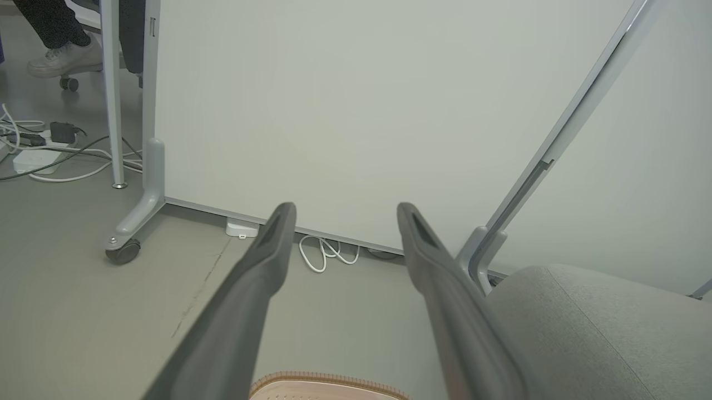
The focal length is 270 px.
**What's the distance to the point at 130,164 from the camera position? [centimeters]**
92.3

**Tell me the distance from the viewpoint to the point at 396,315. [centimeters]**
75.7

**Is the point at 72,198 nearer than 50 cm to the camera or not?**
nope

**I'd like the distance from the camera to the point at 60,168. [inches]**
31.3

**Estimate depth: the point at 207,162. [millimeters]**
696

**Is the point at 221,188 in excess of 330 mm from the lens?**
yep

